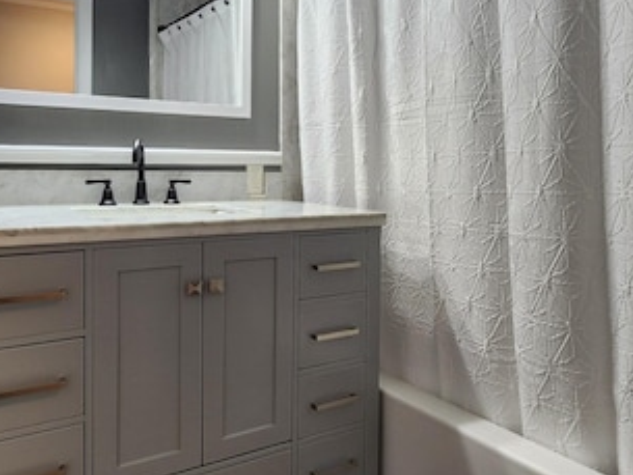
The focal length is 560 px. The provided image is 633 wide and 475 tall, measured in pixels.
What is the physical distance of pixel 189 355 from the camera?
1.33 meters

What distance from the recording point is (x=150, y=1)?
1830 millimetres

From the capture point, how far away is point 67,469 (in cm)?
120

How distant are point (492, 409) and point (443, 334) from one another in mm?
225

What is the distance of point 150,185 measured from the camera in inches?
73.4

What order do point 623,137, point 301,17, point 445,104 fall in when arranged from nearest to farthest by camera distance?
point 623,137 → point 445,104 → point 301,17

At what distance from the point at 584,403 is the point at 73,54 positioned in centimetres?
170

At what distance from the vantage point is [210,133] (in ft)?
6.57

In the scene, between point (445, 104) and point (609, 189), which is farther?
point (445, 104)

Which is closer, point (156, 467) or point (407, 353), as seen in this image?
point (156, 467)

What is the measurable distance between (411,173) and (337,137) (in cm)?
35

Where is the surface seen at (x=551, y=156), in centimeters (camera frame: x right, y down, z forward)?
(52, -19, 131)

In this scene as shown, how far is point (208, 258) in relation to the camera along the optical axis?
1330mm

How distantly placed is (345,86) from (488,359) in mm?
987

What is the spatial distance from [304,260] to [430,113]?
56 centimetres

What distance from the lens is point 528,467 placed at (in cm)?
136

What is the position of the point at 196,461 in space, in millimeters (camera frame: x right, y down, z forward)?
(-290, 521, 1366)

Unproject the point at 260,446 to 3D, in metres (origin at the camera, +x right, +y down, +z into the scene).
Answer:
(-0.15, 0.52, 1.47)

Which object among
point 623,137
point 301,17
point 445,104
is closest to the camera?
point 623,137

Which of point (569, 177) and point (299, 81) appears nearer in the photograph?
point (569, 177)

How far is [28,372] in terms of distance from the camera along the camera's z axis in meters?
1.13

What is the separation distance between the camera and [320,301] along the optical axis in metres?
1.54

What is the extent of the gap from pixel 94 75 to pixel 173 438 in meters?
1.14
